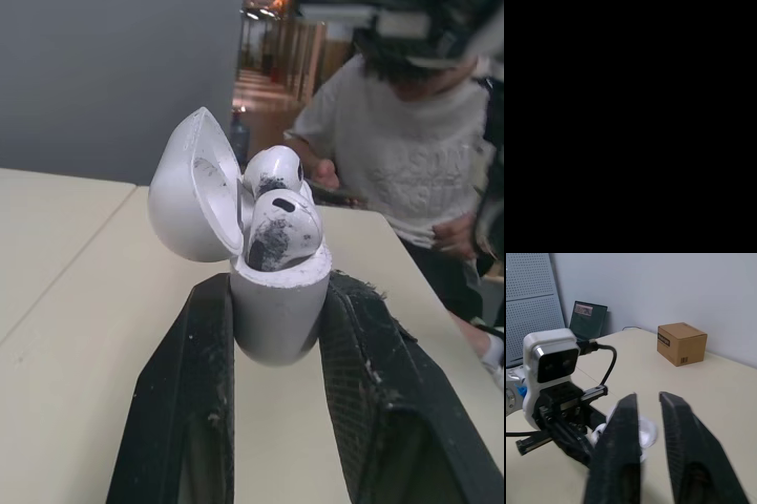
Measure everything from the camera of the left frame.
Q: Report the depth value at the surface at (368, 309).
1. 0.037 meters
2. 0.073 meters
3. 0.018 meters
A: 2
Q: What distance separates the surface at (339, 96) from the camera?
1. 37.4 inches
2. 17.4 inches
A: 1
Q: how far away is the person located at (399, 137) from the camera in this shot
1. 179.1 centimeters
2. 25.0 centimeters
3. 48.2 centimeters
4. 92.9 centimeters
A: 4
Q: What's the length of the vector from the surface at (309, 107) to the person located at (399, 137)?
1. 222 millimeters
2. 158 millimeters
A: 1
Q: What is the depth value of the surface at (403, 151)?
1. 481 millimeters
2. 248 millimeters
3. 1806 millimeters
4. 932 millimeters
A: 4
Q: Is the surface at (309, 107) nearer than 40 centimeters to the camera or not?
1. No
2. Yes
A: 1
